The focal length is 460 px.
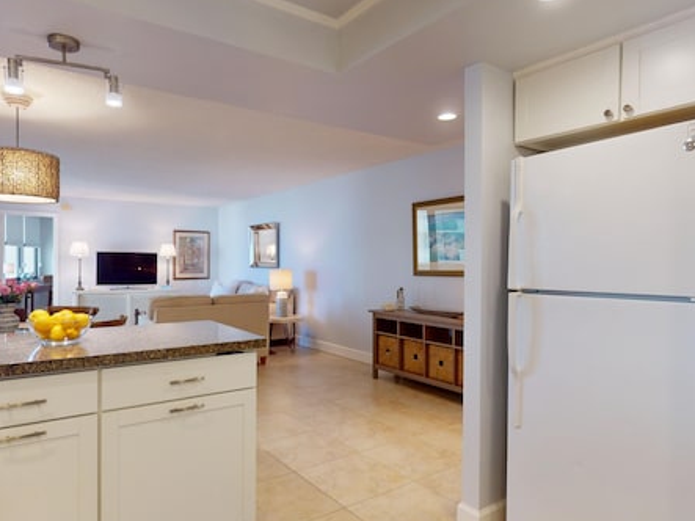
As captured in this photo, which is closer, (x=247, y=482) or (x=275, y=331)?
(x=247, y=482)

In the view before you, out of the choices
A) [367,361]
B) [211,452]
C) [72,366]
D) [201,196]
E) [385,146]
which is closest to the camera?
[72,366]

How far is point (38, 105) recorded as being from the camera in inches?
125

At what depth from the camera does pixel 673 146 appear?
156 centimetres

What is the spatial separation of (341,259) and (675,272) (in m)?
4.56

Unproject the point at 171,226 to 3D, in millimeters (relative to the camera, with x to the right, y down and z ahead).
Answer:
(-3255, -618, 8383)

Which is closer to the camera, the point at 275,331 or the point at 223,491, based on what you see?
the point at 223,491

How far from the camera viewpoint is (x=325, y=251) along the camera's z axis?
20.4 feet

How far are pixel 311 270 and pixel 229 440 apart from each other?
15.2 feet

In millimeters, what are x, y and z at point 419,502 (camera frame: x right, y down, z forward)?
(367, 1253, 2397)

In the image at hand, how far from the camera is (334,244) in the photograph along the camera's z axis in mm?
6069

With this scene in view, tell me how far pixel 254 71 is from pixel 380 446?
2413mm

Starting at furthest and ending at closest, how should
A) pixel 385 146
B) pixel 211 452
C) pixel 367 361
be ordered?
pixel 367 361 → pixel 385 146 → pixel 211 452

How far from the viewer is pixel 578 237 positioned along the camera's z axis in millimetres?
1800

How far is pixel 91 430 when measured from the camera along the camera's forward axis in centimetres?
158

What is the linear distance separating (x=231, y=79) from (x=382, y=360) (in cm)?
330

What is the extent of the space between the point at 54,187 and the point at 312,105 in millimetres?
1540

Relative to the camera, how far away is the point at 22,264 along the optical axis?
25.6 feet

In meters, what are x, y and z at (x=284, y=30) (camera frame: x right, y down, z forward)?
(-0.28, -1.00, 2.02)

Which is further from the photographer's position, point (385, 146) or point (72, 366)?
point (385, 146)

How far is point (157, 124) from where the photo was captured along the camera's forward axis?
3.65 m

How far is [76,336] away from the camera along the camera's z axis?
5.96 ft

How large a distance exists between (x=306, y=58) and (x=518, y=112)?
3.31ft
